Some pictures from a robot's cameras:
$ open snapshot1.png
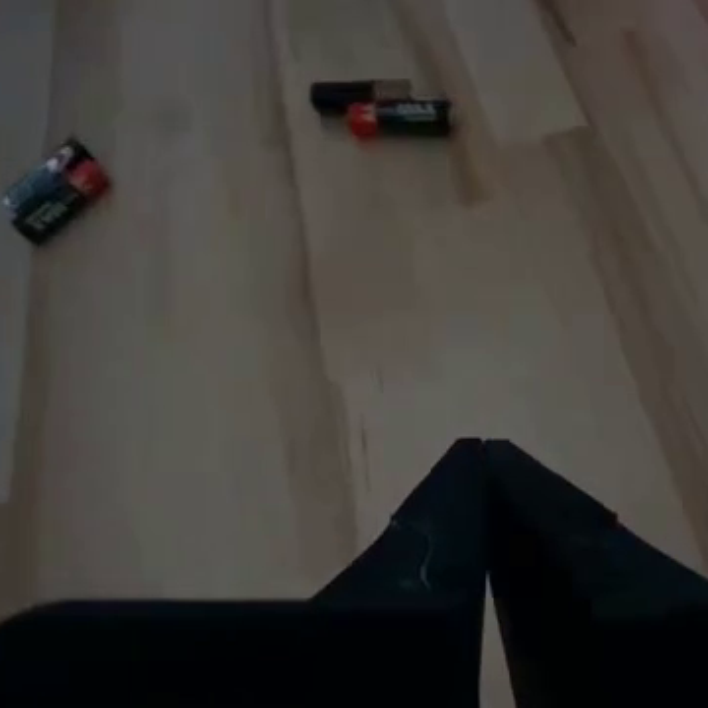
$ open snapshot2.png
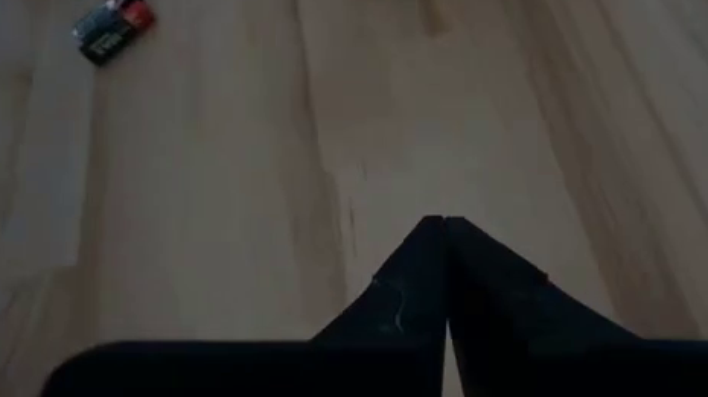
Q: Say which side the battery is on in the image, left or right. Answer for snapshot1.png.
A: left
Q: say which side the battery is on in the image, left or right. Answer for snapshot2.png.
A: left
